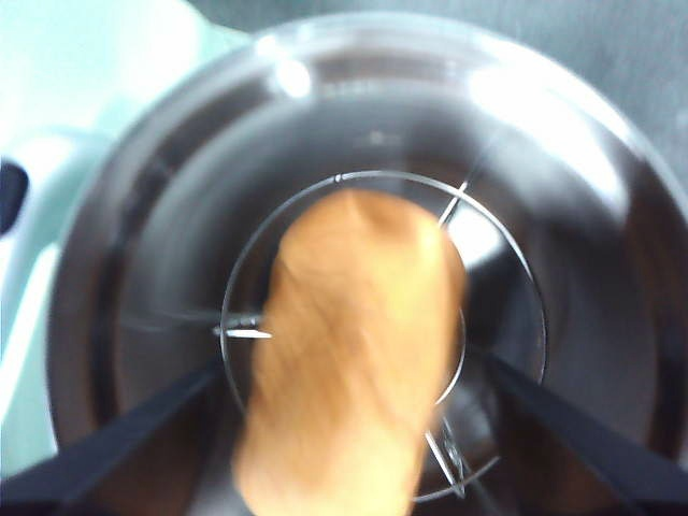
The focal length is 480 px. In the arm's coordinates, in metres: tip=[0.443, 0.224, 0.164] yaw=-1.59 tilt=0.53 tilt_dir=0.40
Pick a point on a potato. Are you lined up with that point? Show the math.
Potato: pixel (355, 354)
Going straight down, the gripper lands at: (356, 372)
Error right in the picture ≈ 0.003 m
Error up in the picture ≈ 0.006 m
Picture right, in the arm's axes = (cos(yaw), sin(yaw)) = (cos(-1.59), sin(-1.59)) = (-0.019, -1.000)
Picture up, in the arm's axes = (-sin(yaw), cos(yaw)) = (1.000, -0.019)
Move = error right * picture right + error up * picture up = 0.003 * (-0.019, -1.000) + 0.006 * (1.000, -0.019) = (0.006, -0.003) m
New position = tip + move = (0.443, 0.224) + (0.006, -0.003) = (0.449, 0.221) m
Distance to move = sqrt(0.006^2 + (-0.003)^2) = 0.007 m
Lined up (within 0.02 m)? 0.007 < 0.02, so yes
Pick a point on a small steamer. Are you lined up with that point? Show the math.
Small steamer: pixel (97, 324)
Going straight down, the gripper lands at: (356, 372)
Error right in the picture ≈ -0.062 m
Error up in the picture ≈ 0.012 m
Picture right, in the arm's axes = (cos(yaw), sin(yaw)) = (cos(-1.59), sin(-1.59)) = (-0.019, -1.000)
Picture up, in the arm's axes = (-sin(yaw), cos(yaw)) = (1.000, -0.019)
Move = error right * picture right + error up * picture up = -0.062 * (-0.019, -1.000) + 0.012 * (1.000, -0.019) = (0.013, 0.062) m
New position = tip + move = (0.443, 0.224) + (0.013, 0.062) = (0.456, 0.286) m
Distance to move = sqrt(0.013^2 + 0.062^2) = 0.063 m
Lined up (within 0.02 m)? 0.063 >= 0.02, so no
